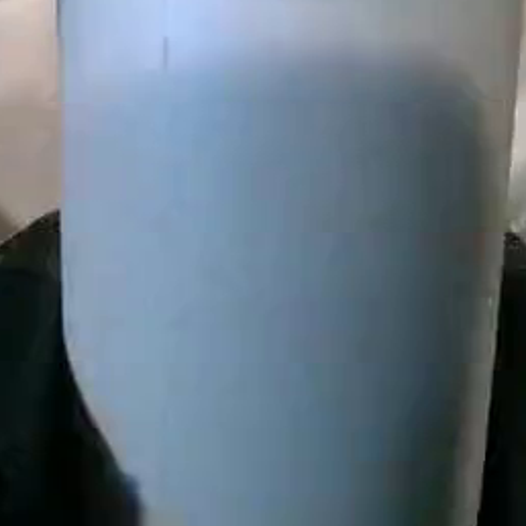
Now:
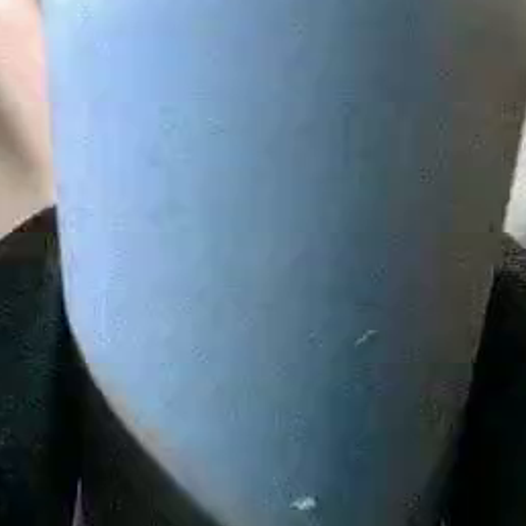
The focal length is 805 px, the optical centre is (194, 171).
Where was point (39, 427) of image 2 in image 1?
on the gripper
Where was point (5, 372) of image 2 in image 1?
on the gripper
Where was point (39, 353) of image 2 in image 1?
on the gripper
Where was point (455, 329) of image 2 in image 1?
on the gripper
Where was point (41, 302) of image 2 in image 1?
on the gripper
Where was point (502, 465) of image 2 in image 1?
on the gripper
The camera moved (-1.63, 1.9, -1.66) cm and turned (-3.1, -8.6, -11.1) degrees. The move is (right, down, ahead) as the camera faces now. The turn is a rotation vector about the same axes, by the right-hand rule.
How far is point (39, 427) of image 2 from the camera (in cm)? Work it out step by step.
In image 1: it moves with the camera, so can't triangulate
Depth by eye ≈ 6.6 cm
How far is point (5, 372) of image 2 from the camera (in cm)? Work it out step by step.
In image 1: it moves with the camera, so can't triangulate
Depth by eye ≈ 7.0 cm
